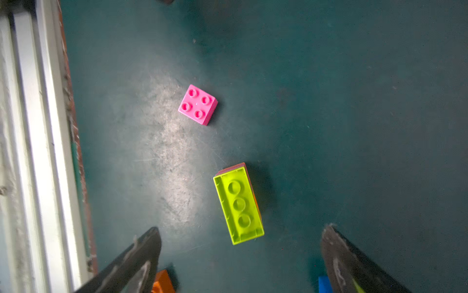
If the end effector should aim straight at the magenta brick, what in-plane move is needed? (in cm) Round it.
Left: 5 cm; up: 4 cm

If the end effector travels 9 cm straight along where it's pointed, does it stop short of the magenta brick? Answer yes or no.
Yes

